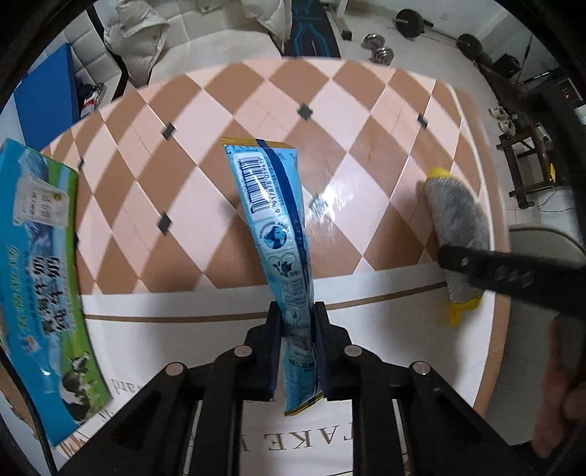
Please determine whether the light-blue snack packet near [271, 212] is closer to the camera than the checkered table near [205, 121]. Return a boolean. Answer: true
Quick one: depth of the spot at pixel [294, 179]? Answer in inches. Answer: Roughly 3.8 inches.
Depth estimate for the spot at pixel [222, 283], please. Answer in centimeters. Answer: Looks like 15.6 centimeters.
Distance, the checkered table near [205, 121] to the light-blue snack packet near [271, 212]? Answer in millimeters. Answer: About 132 millimeters, straight-line.
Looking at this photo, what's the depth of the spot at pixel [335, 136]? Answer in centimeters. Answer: The spot at pixel [335, 136] sits about 16.3 centimeters away.
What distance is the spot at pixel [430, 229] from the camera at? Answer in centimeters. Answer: Roughly 16.8 centimeters from the viewpoint.
